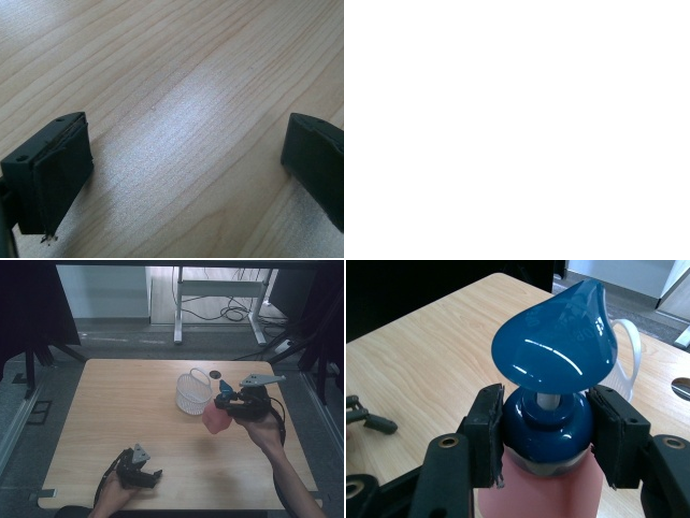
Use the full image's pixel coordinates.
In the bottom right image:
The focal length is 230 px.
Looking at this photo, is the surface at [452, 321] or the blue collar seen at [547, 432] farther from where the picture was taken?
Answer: The surface at [452, 321].
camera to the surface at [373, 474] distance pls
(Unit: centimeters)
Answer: 31.0 centimeters.
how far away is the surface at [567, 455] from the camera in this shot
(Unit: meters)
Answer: 0.074 meters.
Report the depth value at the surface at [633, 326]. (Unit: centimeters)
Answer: 24.1 centimeters.
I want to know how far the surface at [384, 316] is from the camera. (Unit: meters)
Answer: 1.002 meters.
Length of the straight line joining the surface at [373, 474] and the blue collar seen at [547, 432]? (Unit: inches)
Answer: 12.7 inches.
